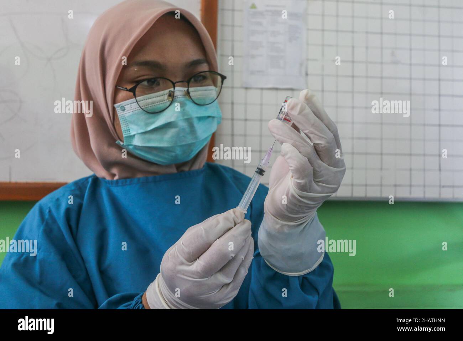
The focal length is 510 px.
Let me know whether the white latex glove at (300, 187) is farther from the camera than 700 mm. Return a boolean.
False

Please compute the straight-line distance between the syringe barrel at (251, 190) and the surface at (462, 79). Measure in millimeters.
505

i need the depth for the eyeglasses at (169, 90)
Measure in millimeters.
655

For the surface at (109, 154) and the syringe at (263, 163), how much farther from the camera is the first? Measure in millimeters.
102

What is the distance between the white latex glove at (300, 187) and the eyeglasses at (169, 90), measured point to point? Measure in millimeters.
216

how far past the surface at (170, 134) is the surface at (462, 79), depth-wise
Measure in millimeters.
210

